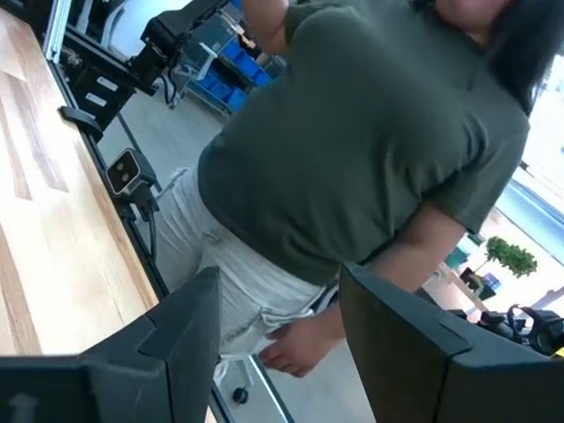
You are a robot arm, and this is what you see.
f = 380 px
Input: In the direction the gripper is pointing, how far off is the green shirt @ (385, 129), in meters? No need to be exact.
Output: 0.41 m
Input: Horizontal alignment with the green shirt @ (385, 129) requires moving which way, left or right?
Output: Right
